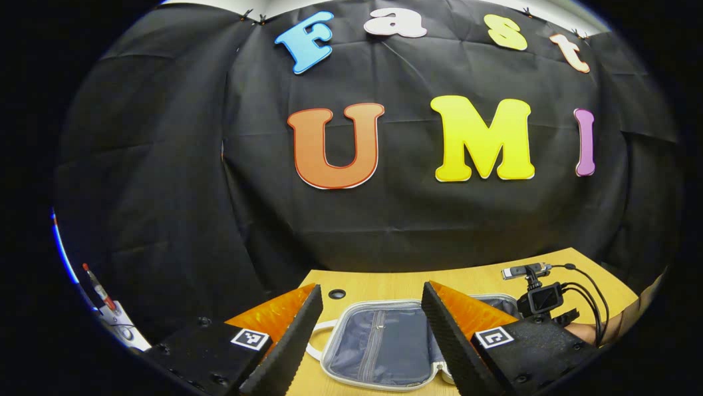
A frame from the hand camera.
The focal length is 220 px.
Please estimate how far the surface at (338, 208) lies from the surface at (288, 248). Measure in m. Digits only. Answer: 0.263
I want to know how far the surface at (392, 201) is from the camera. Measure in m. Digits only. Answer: 0.611
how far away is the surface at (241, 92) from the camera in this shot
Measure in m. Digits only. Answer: 0.600
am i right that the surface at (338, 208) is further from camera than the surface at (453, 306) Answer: yes
